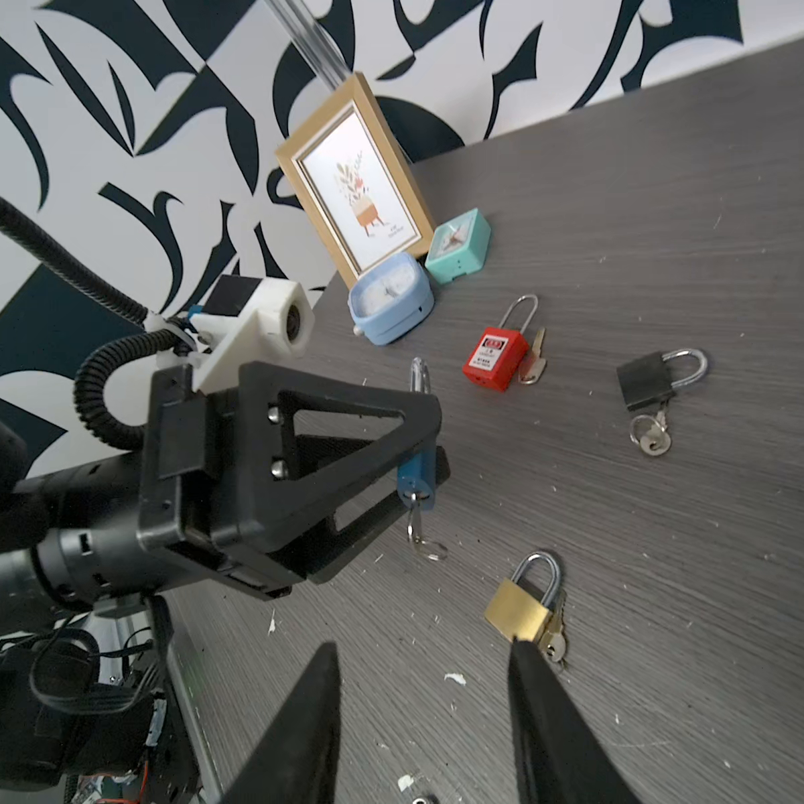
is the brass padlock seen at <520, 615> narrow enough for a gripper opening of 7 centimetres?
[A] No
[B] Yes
B

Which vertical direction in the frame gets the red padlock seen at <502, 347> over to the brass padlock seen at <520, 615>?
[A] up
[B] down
B

